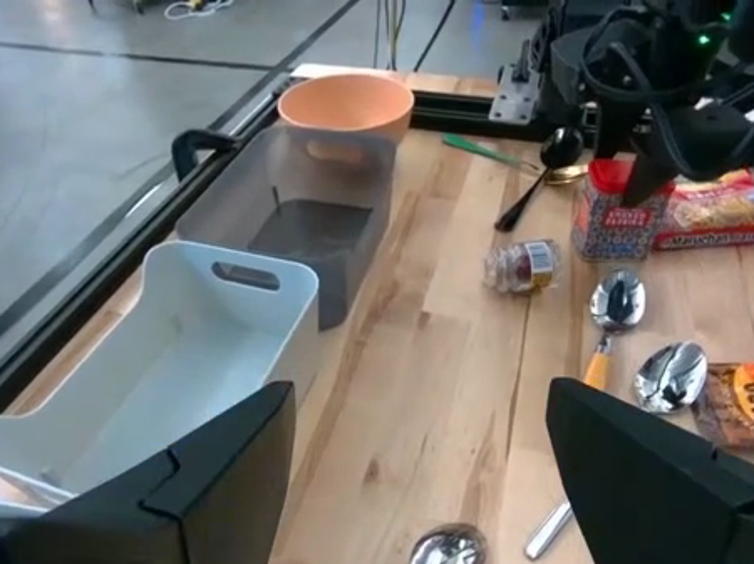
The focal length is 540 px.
**Question:** For a narrow frame that holds only half the photo, right or left, which half should go in so the pale plastic bin at (215, 335) is included?
**Answer:** left

**Question:** Is a small leftward camera yaw a good way to centre the pale plastic bin at (215, 335)?
**Answer:** yes

